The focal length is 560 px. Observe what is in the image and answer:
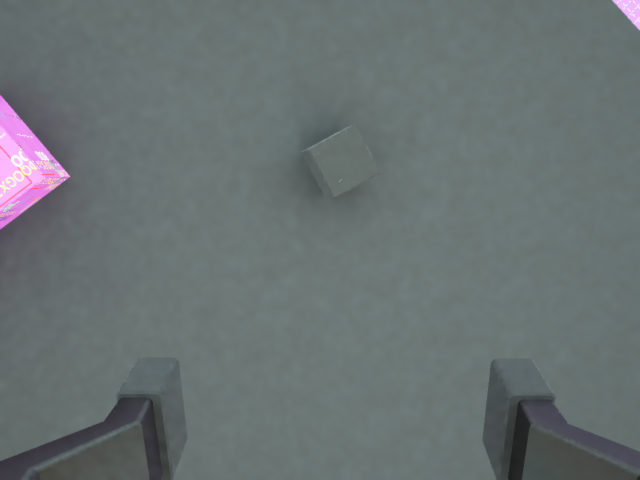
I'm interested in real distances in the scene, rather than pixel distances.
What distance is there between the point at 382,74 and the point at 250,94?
0.098 metres

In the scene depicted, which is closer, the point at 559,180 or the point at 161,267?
the point at 161,267

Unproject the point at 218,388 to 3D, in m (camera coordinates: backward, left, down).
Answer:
(-0.421, 0.076, 0.112)

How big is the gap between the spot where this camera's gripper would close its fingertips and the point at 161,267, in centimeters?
28.7

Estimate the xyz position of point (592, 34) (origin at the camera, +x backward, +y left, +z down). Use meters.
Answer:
(-0.434, -0.211, -0.159)

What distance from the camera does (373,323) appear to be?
43.4 centimetres

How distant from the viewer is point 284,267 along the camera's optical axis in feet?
1.370

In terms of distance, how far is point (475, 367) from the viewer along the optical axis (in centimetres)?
45.2

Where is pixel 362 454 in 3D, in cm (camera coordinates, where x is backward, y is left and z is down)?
(-44.5, -3.4, 17.0)

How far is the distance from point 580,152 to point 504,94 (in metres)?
0.079

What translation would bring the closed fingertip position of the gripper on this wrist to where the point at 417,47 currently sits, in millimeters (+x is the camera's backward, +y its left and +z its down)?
(-271, -68, -183)

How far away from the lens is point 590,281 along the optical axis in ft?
1.505

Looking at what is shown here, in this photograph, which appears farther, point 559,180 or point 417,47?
point 559,180

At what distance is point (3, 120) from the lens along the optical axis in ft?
1.113

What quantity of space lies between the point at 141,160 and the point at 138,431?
0.995 ft

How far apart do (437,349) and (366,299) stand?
2.84 inches

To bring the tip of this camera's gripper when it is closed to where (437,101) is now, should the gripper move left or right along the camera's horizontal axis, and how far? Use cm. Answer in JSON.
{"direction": "right", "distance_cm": 8.5}

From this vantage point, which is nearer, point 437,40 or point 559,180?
point 437,40

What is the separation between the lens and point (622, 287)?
0.464 meters

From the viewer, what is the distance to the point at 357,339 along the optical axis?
43.3 cm

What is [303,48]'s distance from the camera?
15.79 inches

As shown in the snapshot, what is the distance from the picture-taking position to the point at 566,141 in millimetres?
441

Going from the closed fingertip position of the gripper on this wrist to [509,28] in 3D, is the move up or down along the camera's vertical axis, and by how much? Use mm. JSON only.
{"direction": "up", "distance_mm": 201}

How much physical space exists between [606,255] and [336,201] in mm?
229

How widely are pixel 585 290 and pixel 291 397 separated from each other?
0.833 feet
